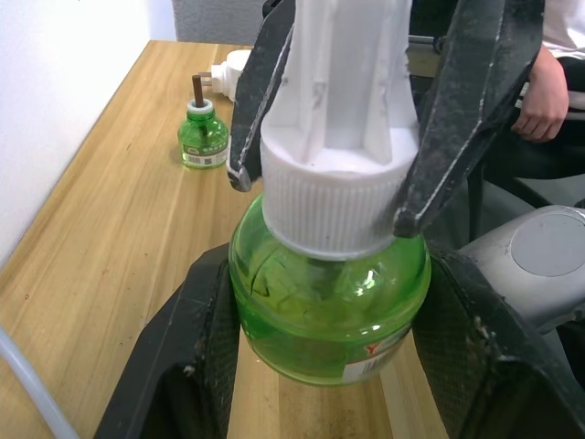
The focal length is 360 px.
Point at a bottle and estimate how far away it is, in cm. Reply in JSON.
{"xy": [204, 137], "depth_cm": 28.3}
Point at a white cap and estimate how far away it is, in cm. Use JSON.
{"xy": [340, 125], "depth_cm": 5.4}
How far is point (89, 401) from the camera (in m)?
0.168
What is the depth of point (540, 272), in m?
0.266
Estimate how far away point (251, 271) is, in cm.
6.9
